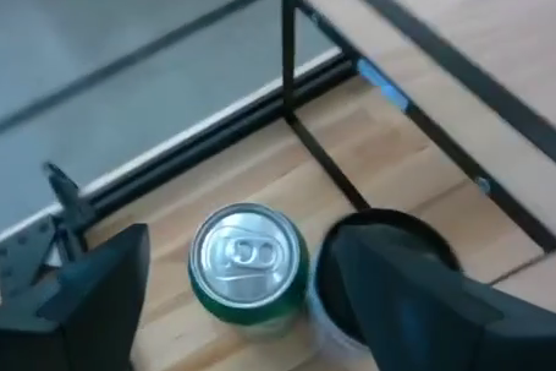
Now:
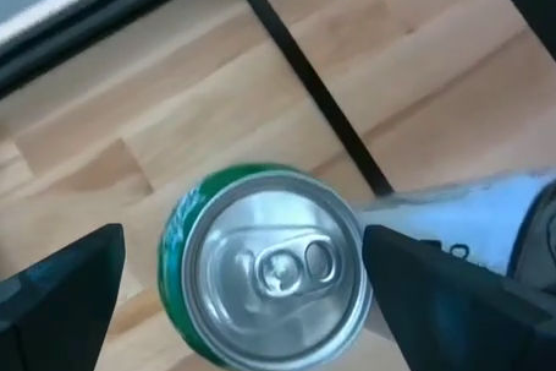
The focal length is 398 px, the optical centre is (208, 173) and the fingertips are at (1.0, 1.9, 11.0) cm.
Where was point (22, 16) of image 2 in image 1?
[147, 153]
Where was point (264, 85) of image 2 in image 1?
[309, 189]
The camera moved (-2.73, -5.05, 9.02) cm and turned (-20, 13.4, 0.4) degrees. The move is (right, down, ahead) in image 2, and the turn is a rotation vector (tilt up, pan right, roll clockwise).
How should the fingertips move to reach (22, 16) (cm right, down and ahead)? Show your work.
Match in image 1: (147, 153)
Lens distortion: small, but the shift is too small to rely on once the turn is undone
Estimated depth ≈ 23.0 cm
Right of the camera ≈ -10.9 cm
Down from the camera ≈ -9.1 cm
Offset = (right, down, depth) − fingertips = (-10.9, -9.1, 23.0) − (1.0, 1.9, 11.0) = (-11.9, -11.0, 12.0) cm
Between the fingers? no
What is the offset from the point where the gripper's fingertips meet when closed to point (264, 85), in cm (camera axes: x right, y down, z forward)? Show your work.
Match in image 1: (309, 189)
Lens distortion: small
With the camera's turn undone = (309, 189) rotated by (20, -13.4, -0.4) degrees = (215, 47)
Shift in x = 215 − 264 = -49 px
Pixels from centre = 215 − 208 = 7 px
Depth = (focal length × move right − pixels from centre × move ahead) / shift = (398 × (-2.73) − 7 × 9.02) / (-49) = (-1086.54 − 63.14) / (-49) = -1149.68 / (-49) = 23.5 cm
Right of the camera = (x − centre x) × depth / focal length = (264 − 208) × 23.5 / 398 = 3.3 cm
Down from the camera = (y − centre y) × depth / focal length = (85 − 173) × 23.5 / 398 = -5.2 cm
Offset = (right, down, depth) − fingertips = (3.3, -5.2, 23.5) − (1.0, 1.9, 11.0) = (2.3, -7.1, 12.5) cm
Between the fingers? no
